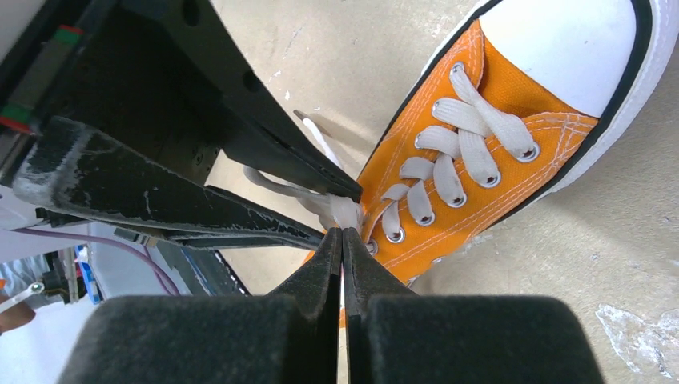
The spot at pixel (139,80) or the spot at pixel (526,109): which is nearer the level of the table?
the spot at pixel (526,109)
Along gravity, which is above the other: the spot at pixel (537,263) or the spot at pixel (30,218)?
the spot at pixel (30,218)
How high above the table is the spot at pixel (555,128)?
1.7 inches
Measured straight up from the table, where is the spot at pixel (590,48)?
1.8 inches
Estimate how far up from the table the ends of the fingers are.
3.5 inches
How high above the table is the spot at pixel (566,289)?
0.0 inches
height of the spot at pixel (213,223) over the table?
5.4 inches
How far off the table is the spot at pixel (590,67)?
1.7 inches
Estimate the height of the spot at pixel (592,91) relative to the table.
1.7 inches
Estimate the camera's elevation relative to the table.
7.6 inches
